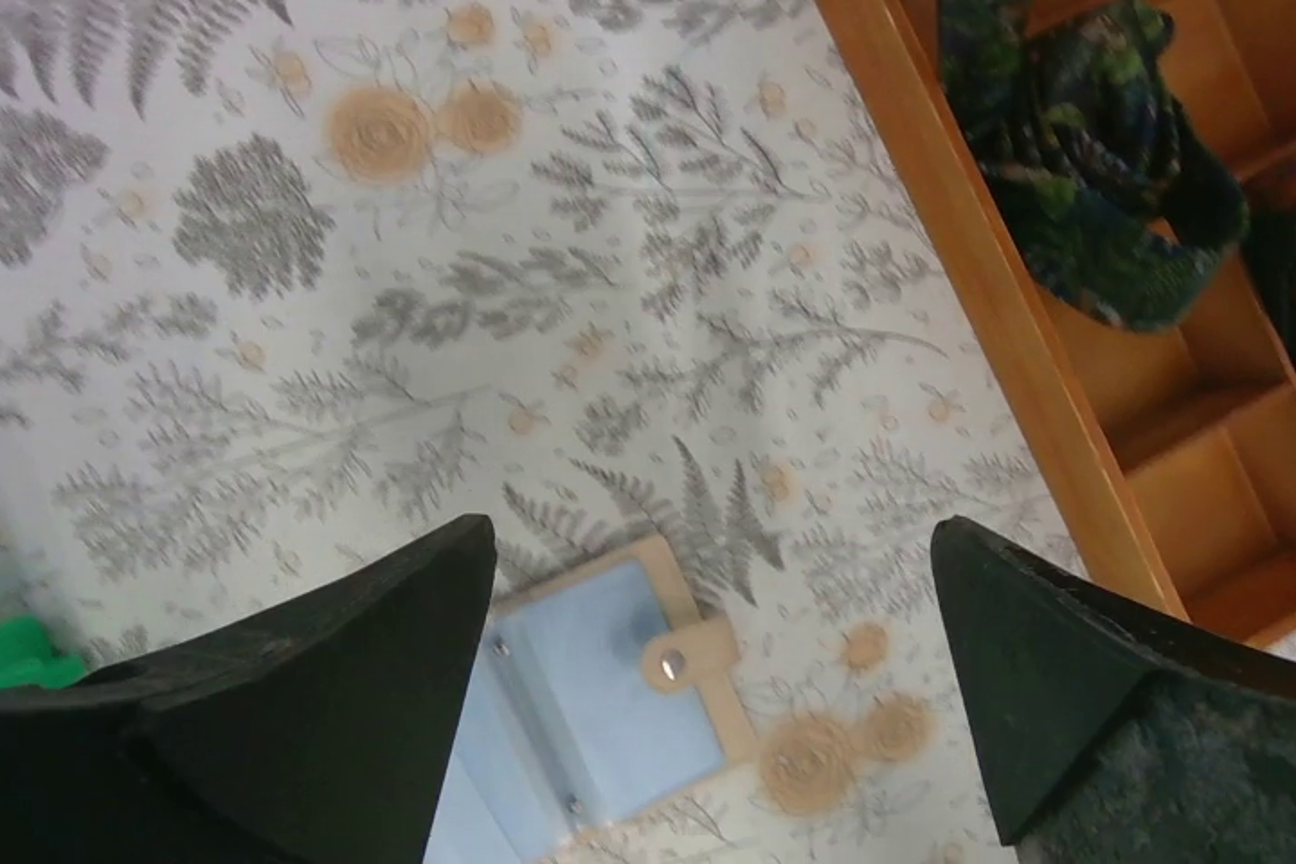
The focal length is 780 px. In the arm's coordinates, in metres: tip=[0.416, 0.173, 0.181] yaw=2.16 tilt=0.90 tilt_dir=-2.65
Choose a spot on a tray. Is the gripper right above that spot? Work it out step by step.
Tray: at (1257, 485)
Where the gripper would land: (670, 495)
Error right in the image ≈ 0.256 m
Error up in the image ≈ 0.002 m
Image right, in the arm's axes = (cos(yaw), sin(yaw)) = (cos(2.16), sin(2.16)) = (-0.556, 0.831)
Image up, in the arm's axes = (-sin(yaw), cos(yaw)) = (-0.831, -0.556)
Move = error right × image right + error up × image up = 0.256 × (-0.556, 0.831) + 0.002 × (-0.831, -0.556) = (-0.144, 0.212) m
Target = tip + move = (0.416, 0.173) + (-0.144, 0.212) = (0.272, 0.385) m
Distance to move = √((-0.144)² + 0.212²) = 0.256 m
Lined up (within 0.02 m)? 0.256 ≥ 0.02, so no
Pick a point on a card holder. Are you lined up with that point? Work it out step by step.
Card holder: at (605, 720)
Where the gripper would land: (670, 495)
Error right in the image ≈ -0.028 m
Error up in the image ≈ -0.090 m
Image right, in the arm's axes = (cos(yaw), sin(yaw)) = (cos(2.16), sin(2.16)) = (-0.556, 0.831)
Image up, in the arm's axes = (-sin(yaw), cos(yaw)) = (-0.831, -0.556)
Move = error right × image right + error up × image up = -0.028 × (-0.556, 0.831) + (-0.090) × (-0.831, -0.556) = (0.090, 0.027) m
Target = tip + move = (0.416, 0.173) + (0.090, 0.027) = (0.506, 0.200) m
Distance to move = √(0.090² + 0.027²) = 0.094 m
Lined up (within 0.02 m)? 0.094 ≥ 0.02, so no
